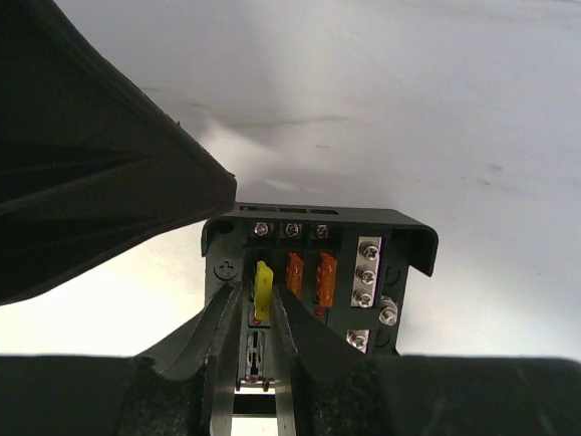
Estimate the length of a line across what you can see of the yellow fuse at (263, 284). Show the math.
Physical span ≈ 2.2 cm
Endpoints: (260, 320), (265, 263)
Span in the image = √((265 − 260)² + (320 − 263)²) = 57 px
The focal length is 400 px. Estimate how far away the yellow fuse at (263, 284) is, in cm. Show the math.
Distance from the camera = focal length × physical span ÷ span in the image = 400 × 2.2 ÷ 57 = 15.4 cm
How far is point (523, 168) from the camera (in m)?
0.173
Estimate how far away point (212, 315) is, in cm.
10.5
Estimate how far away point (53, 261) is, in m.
0.096
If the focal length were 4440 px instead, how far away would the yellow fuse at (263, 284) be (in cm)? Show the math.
Distance from the camera = focal length × physical span ÷ span in the image = 4440 × 2.2 ÷ 57 = 171.4 cm
